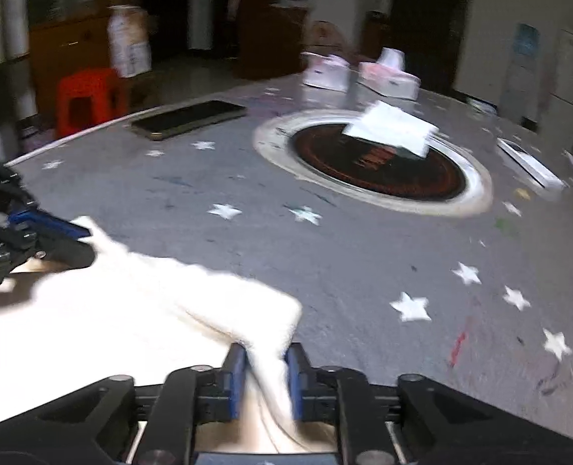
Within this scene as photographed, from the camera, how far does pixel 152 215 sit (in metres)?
0.30

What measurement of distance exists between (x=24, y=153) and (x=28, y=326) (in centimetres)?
178.8

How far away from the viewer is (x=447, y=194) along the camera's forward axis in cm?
39.7

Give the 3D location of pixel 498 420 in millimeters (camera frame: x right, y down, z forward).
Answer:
(45, 37, 60)

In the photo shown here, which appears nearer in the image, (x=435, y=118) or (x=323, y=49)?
(x=435, y=118)

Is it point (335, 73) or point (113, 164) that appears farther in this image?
point (335, 73)

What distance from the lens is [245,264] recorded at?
256 millimetres

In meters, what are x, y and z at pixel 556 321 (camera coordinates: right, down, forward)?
(0.222, 0.066, 0.237)

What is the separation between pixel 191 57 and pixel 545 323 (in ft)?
16.69

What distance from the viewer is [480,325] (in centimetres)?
22.9

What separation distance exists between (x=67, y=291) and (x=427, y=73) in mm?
4904

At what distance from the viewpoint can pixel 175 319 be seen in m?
0.18

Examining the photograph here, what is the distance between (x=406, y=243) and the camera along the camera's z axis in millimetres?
299

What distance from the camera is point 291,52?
12.652ft

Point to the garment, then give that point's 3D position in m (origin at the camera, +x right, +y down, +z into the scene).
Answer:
(106, 331), at (-0.091, 0.049, 0.166)

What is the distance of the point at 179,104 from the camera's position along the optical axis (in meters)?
0.59

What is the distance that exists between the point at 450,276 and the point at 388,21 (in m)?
4.84

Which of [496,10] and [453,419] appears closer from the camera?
[453,419]
